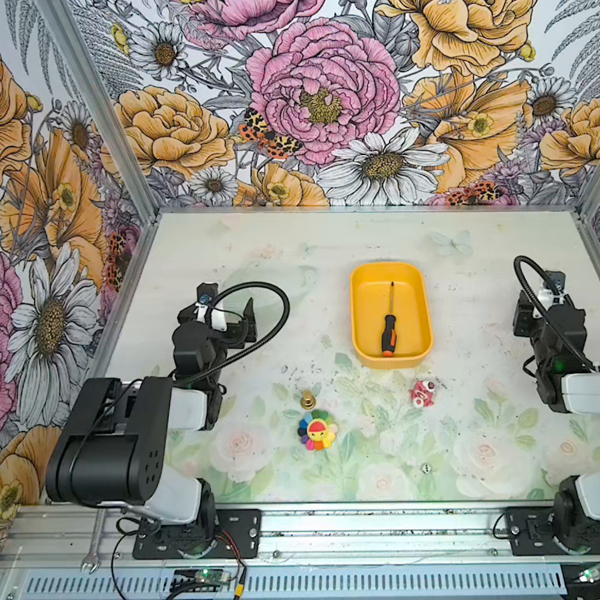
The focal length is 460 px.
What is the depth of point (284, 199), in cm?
126.7
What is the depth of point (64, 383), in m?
0.91
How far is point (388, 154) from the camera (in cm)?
114.5
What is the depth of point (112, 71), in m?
0.97
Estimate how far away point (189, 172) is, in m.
1.19
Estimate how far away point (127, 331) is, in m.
1.01
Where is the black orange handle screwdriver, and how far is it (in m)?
(390, 342), 0.951 m
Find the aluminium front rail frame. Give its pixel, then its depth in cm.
(72, 550), 74.5 cm
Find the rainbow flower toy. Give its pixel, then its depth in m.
(317, 429), 0.851 m
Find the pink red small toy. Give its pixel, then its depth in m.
(421, 393), 0.864 m
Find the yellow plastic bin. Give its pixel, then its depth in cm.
(379, 288), 108.2 cm
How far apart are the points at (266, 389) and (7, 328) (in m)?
0.46
